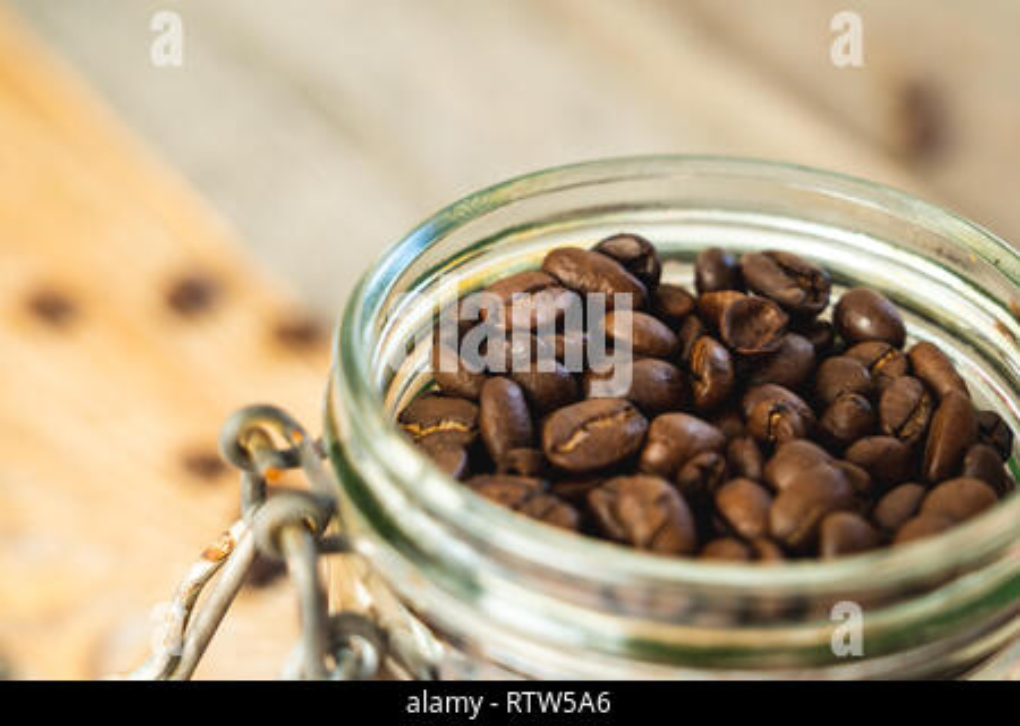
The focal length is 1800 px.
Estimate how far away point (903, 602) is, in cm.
17.8
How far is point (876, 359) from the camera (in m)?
0.217
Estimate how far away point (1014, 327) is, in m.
0.220
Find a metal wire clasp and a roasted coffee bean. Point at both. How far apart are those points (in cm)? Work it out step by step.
Metal wire clasp: pixel (277, 541), depth ≈ 19.1 cm
Roasted coffee bean: pixel (644, 513), depth ≈ 18.5 cm
Offset across the image ≈ 3.9 cm
Depth offset = 19.1 − 18.5 = 0.6 cm
Straight-line distance = √(offset across the image² + depth offset²) = √(3.9² + 0.6²) = 3.9 cm
